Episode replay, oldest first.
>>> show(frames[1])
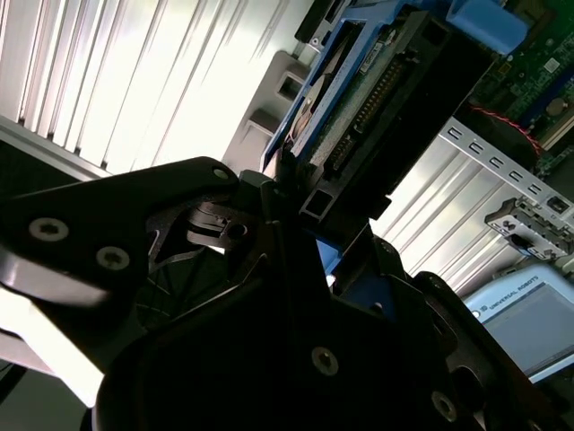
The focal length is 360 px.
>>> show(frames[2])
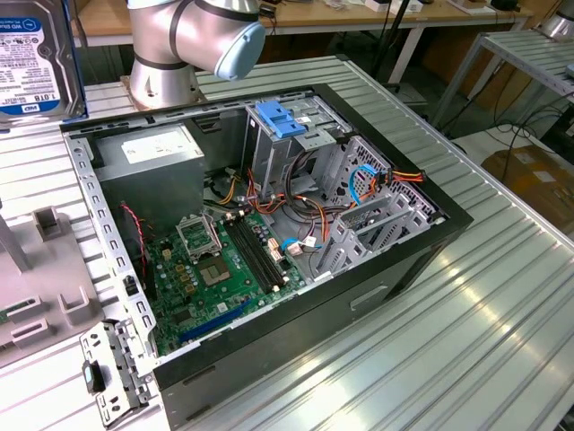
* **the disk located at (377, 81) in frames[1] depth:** 10.3cm
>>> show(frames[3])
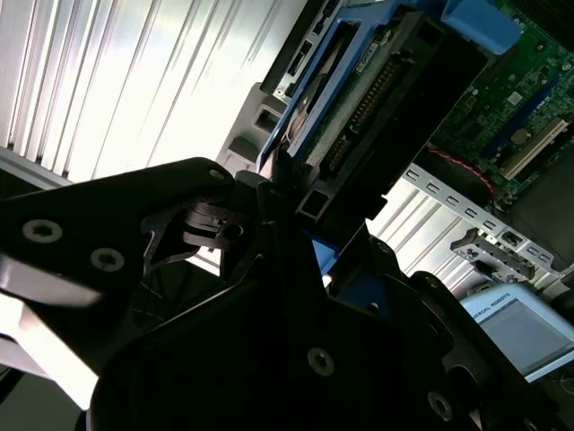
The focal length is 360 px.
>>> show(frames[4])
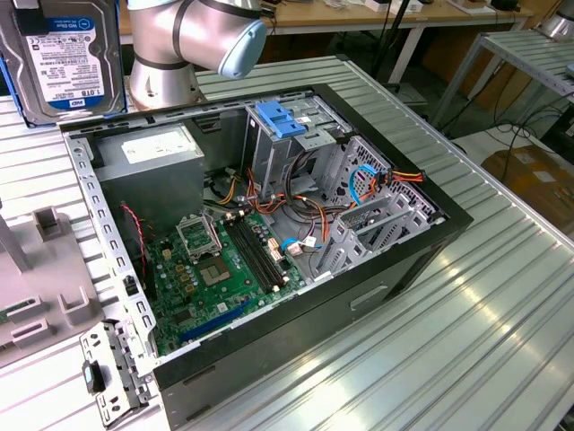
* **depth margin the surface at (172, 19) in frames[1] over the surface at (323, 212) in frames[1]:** 28.7cm
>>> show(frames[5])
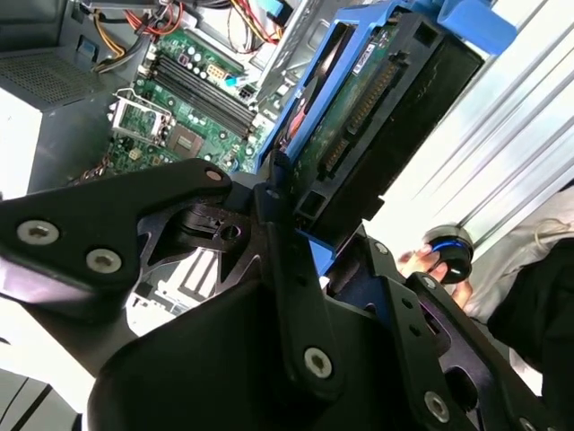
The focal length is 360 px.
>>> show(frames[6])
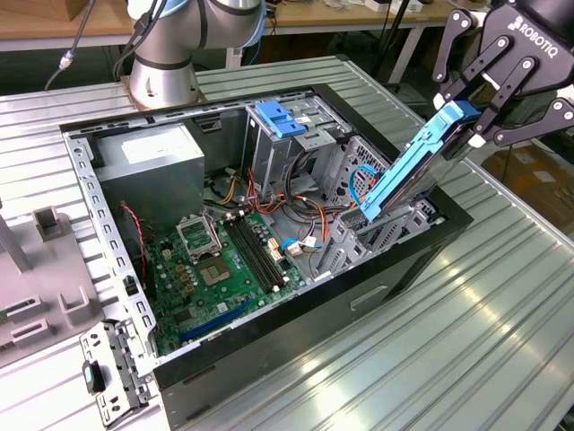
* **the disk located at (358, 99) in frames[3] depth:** 10.6cm
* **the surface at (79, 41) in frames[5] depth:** 43.0cm
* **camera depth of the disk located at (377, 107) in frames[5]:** 10.7cm
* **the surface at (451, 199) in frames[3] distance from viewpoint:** 30.2cm
